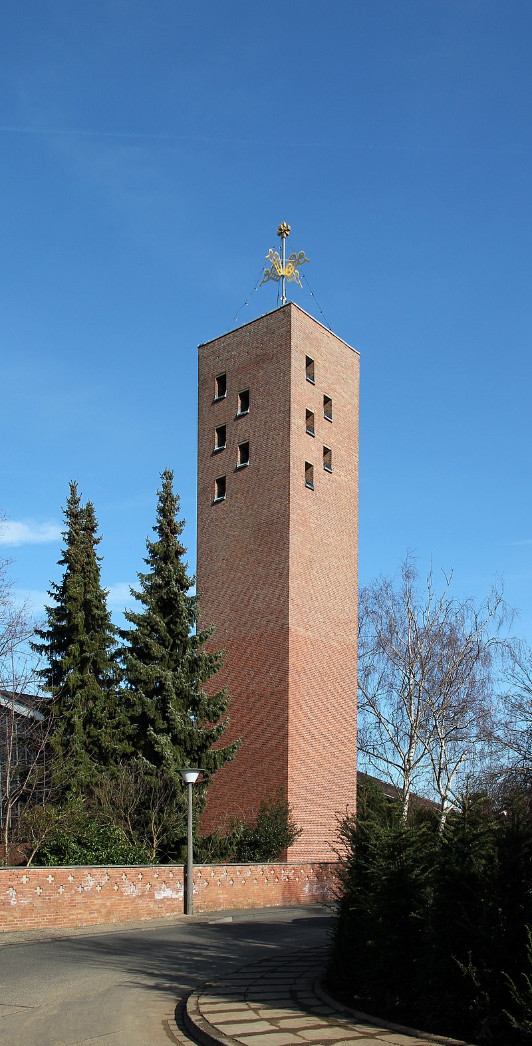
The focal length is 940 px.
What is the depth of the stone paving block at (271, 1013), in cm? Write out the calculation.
Edge pixels: (254, 1011), (292, 1012)
Real size ≈ 37.3 cm
Apparent size = √((292 - 254)² + (1012 - 1011)²) = 38 px
Depth = focal length × real size / apparent size = 940 × 37.3 / 38 = 922.7 cm
